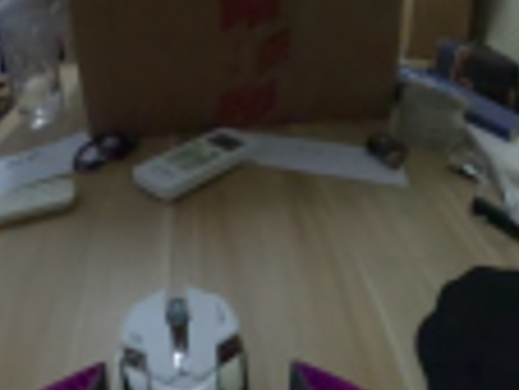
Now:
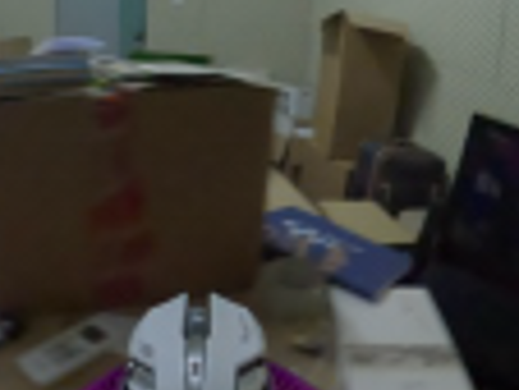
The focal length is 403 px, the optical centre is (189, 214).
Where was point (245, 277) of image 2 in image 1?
[381, 106]
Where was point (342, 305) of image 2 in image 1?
[482, 139]
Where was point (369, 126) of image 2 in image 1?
[446, 27]
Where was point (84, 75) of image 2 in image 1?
out of view
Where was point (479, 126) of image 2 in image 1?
out of view
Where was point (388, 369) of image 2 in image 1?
out of view
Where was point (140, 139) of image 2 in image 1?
out of view
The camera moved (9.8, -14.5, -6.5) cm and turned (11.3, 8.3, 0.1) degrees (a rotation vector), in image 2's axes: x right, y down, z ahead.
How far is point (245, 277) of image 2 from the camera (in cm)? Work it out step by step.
In image 1: (381, 106)
Lens distortion: too large to triangulate
Depth ≈ 59.9 cm
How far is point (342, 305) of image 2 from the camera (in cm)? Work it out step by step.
In image 1: (482, 139)
Lens distortion: too large to triangulate
Depth ≈ 54.8 cm
